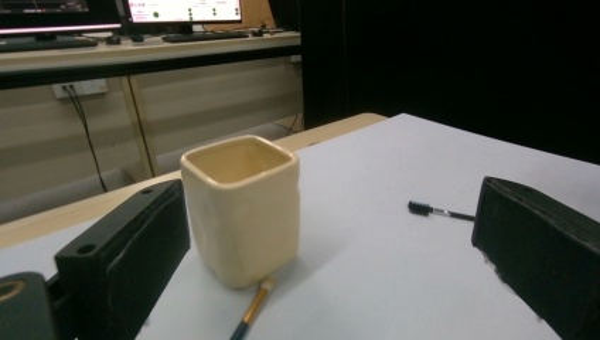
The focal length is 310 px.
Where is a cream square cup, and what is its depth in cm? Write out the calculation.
Pixel: (241, 172)
Opposite edges: (234, 137), (258, 281)
Span in pixels = √((258 − 234)² + (281 − 137)²) = 146 px
Physical span ≈ 13.5 cm
Distance = focal length × physical span ÷ span in pixels = 310 × 13.5 ÷ 146 = 28.7 cm
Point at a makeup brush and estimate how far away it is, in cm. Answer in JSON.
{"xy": [268, 284], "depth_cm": 27.5}
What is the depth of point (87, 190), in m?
1.492
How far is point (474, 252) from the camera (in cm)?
31.6
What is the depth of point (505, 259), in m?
0.079
